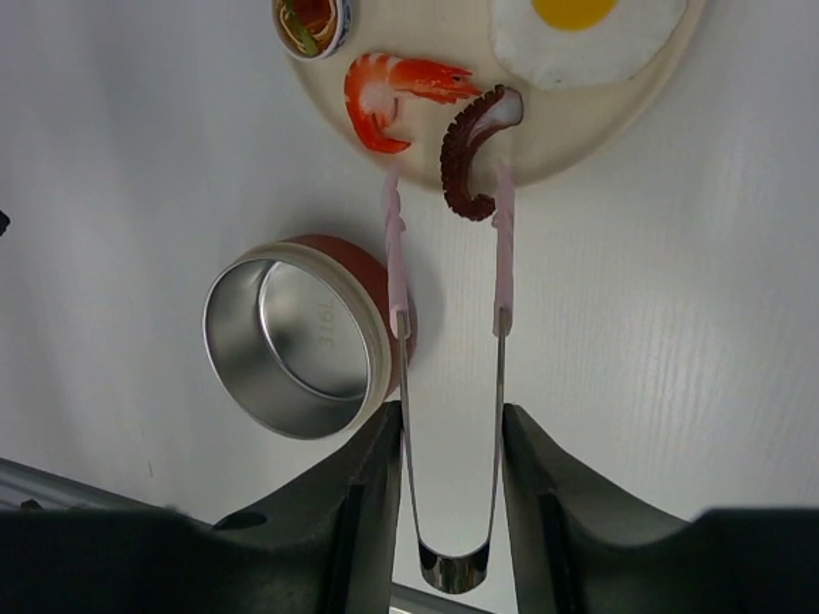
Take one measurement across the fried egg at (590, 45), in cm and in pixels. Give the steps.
True size ≈ 7.3 cm
Edge pixels: (492, 45), (662, 45)
Apparent size = 662 - 492 = 170 px
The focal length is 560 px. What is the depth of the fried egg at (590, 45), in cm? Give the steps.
Distance = focal length × true size / apparent size = 560 × 7.3 / 170 = 24.0 cm
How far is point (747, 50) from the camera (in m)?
0.226
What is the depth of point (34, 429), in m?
0.522
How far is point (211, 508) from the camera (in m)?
0.469
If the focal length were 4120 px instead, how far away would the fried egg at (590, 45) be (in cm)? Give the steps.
Distance = focal length × true size / apparent size = 4120 × 7.3 / 170 = 176.9 cm
